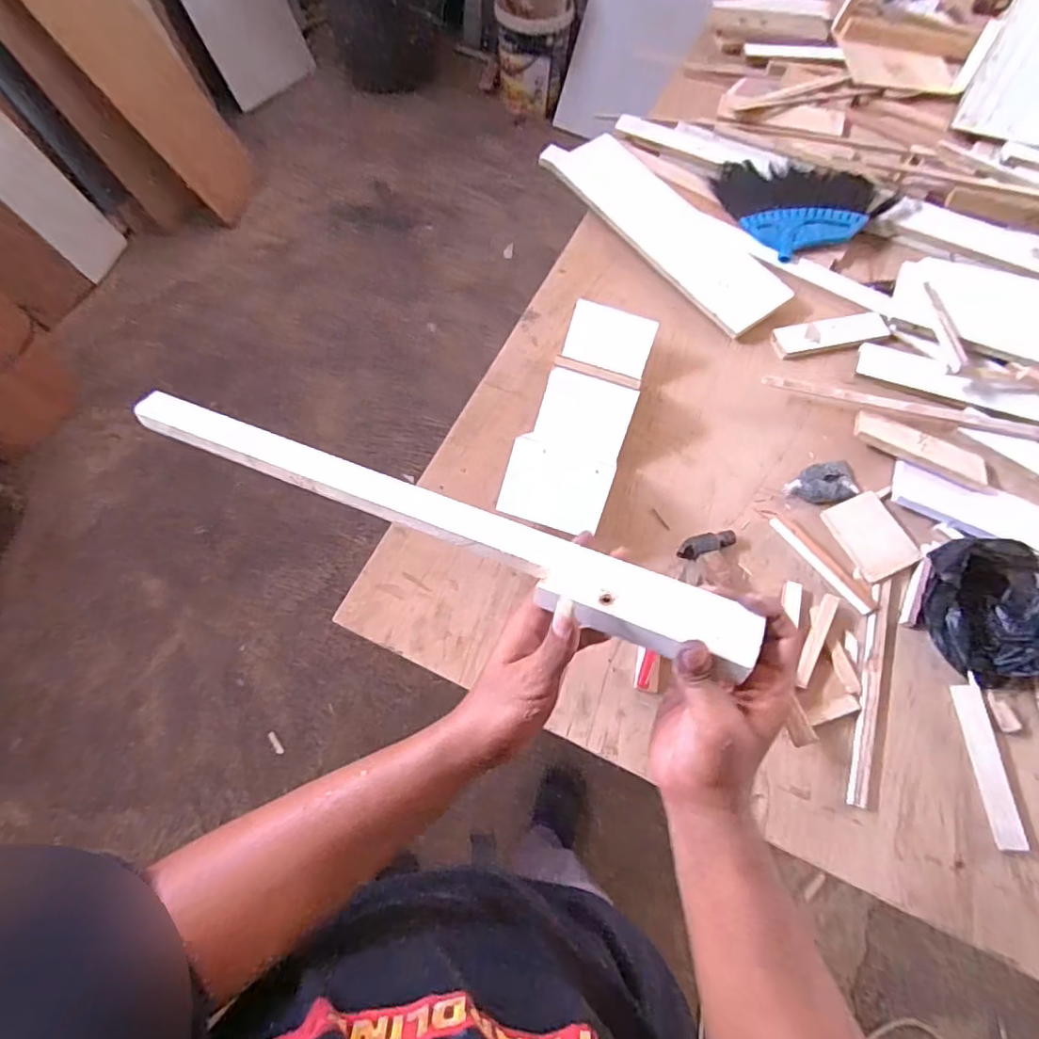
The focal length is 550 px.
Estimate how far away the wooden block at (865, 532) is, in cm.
86.1
